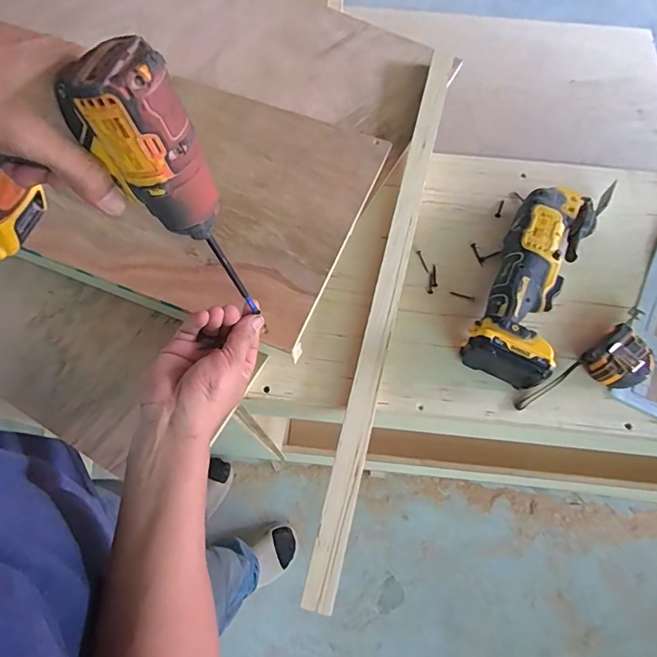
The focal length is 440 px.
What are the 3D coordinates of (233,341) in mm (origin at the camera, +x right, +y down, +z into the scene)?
(-90, 12, 417)

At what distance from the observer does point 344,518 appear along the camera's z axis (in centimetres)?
44.2

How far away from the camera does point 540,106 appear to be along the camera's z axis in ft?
5.879

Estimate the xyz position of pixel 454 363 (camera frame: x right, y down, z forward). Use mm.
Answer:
(147, 41, 515)

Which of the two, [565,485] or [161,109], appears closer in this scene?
[161,109]

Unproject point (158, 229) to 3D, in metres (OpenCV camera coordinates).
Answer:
(-0.200, -0.117, 0.520)

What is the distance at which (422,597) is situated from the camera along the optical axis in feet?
3.941

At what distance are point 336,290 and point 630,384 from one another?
13.61 inches

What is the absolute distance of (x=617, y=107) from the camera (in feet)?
5.779

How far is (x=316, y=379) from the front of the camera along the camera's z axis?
0.508 metres

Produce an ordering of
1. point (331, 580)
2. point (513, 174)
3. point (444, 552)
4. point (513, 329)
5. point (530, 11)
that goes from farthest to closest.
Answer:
1. point (530, 11)
2. point (444, 552)
3. point (513, 174)
4. point (513, 329)
5. point (331, 580)

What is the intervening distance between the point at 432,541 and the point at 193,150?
4.117ft

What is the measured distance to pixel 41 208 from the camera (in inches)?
15.25

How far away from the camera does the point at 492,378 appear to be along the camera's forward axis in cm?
50.9

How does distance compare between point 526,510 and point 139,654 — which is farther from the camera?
point 526,510

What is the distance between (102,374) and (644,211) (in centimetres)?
72.1

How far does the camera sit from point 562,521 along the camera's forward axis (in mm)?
1246

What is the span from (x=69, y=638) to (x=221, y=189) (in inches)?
18.36

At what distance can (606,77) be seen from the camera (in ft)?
5.772

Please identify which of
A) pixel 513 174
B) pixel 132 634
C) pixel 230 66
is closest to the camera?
pixel 132 634

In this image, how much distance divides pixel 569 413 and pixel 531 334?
0.107m

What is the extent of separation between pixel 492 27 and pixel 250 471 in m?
1.915
